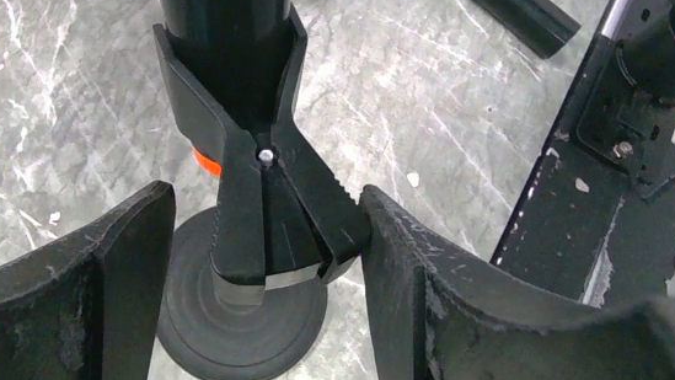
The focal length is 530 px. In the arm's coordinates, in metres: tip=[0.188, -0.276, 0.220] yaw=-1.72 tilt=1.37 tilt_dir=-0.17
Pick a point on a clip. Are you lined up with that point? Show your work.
Clip: pixel (260, 188)
Where the gripper would land if lowered straight down: (265, 192)
Gap right in the picture ≈ -0.003 m
Gap up in the picture ≈ -0.008 m
Picture right, in the arm's axes = (cos(yaw), sin(yaw)) = (cos(-1.72), sin(-1.72)) = (-0.149, -0.989)
Picture up, in the arm's axes = (-sin(yaw), cos(yaw)) = (0.989, -0.149)
Move = gap right × picture right + gap up × picture up = -0.003 × (-0.149, -0.989) + (-0.008) × (0.989, -0.149) = (-0.007, 0.004) m
Target = tip + move = (0.188, -0.276) + (-0.007, 0.004) = (0.181, -0.272) m
Distance to move = √((-0.007)² + 0.004²) = 0.008 m
Lined up (within 0.02 m)? 0.008 < 0.02, so yes
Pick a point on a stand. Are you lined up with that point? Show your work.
Stand: pixel (241, 322)
Where the gripper would land if lowered straight down: (265, 192)
Gap right in the picture ≈ 0.005 m, ignoring height (the point only appears left of the landing spot because of the viewpoint)
Gap up in the picture ≈ -0.009 m
Picture right, in the arm's axes = (cos(yaw), sin(yaw)) = (cos(-1.72), sin(-1.72)) = (-0.149, -0.989)
Picture up, in the arm's axes = (-sin(yaw), cos(yaw)) = (0.989, -0.149)
Move = gap right × picture right + gap up × picture up = 0.005 × (-0.149, -0.989) + (-0.009) × (0.989, -0.149) = (-0.010, -0.004) m
Target = tip + move = (0.188, -0.276) + (-0.010, -0.004) = (0.178, -0.280) m
Distance to move = √((-0.010)² + (-0.004)²) = 0.011 m
Lined up (within 0.02 m)? 0.011 < 0.02, so yes
